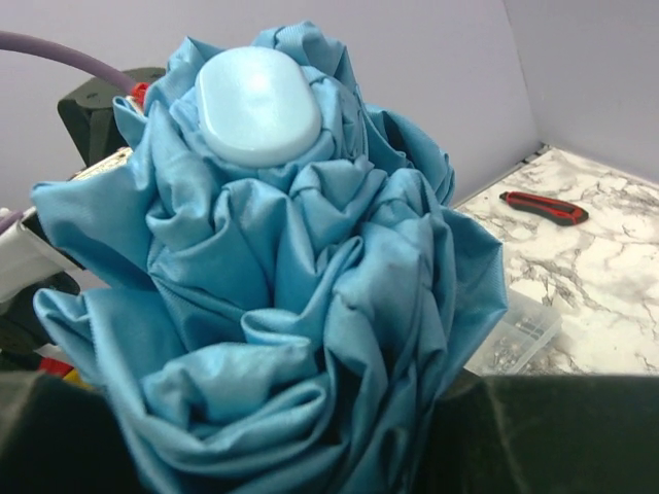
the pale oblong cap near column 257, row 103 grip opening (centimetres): 2.4
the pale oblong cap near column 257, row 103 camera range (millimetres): 81
